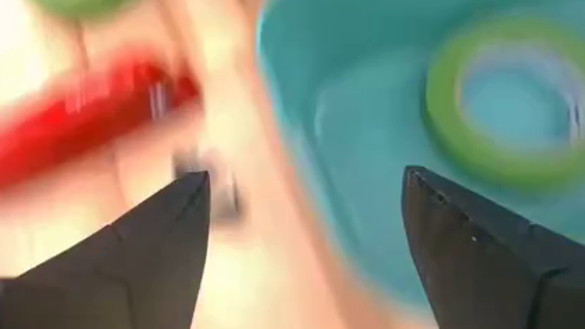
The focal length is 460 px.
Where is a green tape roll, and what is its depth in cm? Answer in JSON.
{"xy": [525, 41], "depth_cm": 31.1}
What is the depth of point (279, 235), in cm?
30.7
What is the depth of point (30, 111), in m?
0.31
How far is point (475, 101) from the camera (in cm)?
31.5
